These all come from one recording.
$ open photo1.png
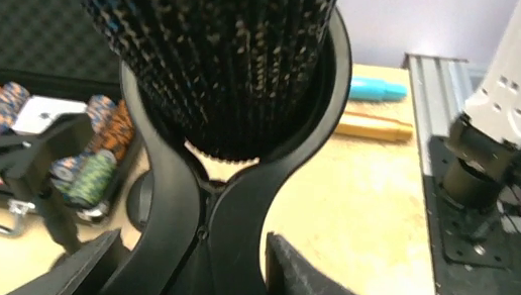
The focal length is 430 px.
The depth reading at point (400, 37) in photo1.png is 0.765 m.
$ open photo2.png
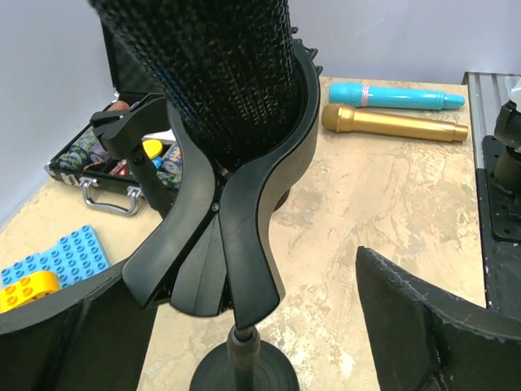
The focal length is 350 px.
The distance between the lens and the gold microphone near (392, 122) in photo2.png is 0.566 m.
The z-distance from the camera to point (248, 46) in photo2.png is 0.079 m.
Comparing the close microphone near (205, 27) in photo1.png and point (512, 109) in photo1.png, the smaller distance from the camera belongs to the close microphone near (205, 27) in photo1.png.
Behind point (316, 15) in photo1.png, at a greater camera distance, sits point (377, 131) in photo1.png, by 0.534 m.
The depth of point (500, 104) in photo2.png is 0.594 m.
